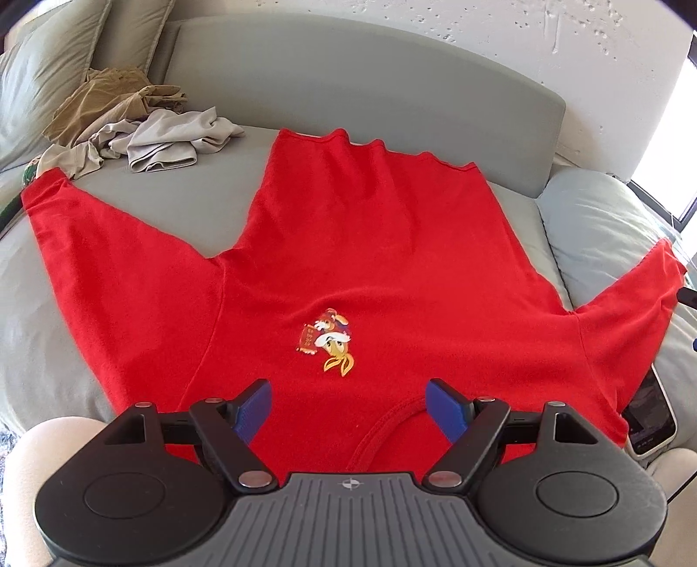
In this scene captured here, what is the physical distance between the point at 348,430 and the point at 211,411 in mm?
104

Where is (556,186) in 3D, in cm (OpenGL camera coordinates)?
(41.4, 24.2, -52.7)

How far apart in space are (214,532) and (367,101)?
0.636 m

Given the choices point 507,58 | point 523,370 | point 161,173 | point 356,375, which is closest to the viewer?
point 356,375

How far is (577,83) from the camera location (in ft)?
1.587

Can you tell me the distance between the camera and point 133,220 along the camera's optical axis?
0.274m

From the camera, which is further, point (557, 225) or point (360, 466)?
point (557, 225)

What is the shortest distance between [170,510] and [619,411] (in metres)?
0.379

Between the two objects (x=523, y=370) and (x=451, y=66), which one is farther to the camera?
(x=451, y=66)

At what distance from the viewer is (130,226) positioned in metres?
0.267

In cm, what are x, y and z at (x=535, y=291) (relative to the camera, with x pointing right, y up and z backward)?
(21.3, 1.7, -33.2)

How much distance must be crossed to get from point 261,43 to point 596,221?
71.9cm

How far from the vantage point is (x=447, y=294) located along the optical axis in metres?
0.296

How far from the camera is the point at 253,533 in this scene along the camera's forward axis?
44 millimetres

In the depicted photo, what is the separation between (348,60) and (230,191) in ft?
1.241

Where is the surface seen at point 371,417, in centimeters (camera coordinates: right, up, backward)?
(1.2, -6.6, -18.6)

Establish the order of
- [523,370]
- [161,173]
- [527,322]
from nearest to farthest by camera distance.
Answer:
[523,370] < [527,322] < [161,173]

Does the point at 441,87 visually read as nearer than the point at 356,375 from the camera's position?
No

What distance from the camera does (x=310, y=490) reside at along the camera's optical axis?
0.057 metres

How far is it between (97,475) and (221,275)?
20.0cm

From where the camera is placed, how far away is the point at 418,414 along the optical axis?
196 millimetres

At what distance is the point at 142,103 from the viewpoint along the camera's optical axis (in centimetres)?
36.4

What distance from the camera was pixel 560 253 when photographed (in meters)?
0.442
